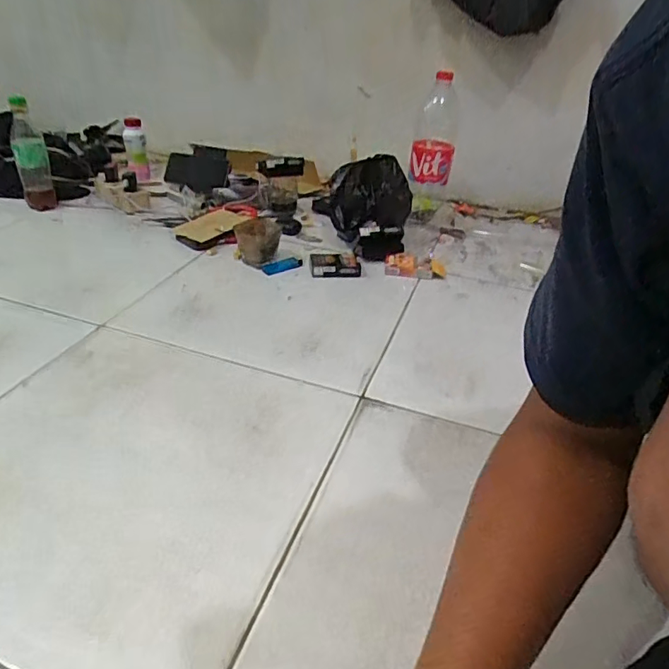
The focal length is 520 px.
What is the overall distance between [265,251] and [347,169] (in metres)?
0.219

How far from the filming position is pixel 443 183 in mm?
1011

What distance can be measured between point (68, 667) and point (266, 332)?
45.5 centimetres

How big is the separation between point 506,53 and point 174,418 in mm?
925

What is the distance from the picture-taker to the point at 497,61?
1003 mm

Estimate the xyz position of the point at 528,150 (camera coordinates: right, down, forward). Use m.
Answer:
(0.430, -0.410, 1.158)

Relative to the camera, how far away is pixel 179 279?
861 millimetres

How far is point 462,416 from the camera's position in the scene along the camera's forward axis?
0.640 m

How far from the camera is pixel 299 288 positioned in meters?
0.877

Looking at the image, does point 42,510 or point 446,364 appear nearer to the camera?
point 42,510

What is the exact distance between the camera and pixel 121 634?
15.96 inches

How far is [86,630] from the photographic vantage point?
406mm

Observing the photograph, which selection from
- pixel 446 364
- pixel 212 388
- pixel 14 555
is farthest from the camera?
pixel 446 364

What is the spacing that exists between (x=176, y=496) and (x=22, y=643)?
0.536 feet

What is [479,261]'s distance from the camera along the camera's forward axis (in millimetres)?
1020

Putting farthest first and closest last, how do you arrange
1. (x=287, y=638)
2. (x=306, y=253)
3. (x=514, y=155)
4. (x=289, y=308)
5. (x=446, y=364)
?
(x=514, y=155) → (x=306, y=253) → (x=289, y=308) → (x=446, y=364) → (x=287, y=638)

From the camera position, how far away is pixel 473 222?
3.905 feet

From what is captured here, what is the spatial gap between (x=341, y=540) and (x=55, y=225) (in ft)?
2.686

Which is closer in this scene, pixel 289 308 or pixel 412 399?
pixel 412 399

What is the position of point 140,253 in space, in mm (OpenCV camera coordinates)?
(-345, -143, 927)

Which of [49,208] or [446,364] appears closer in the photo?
[446,364]

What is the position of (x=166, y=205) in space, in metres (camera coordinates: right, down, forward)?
(-0.351, -0.270, 1.087)

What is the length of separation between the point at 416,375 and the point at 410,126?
58.2 centimetres
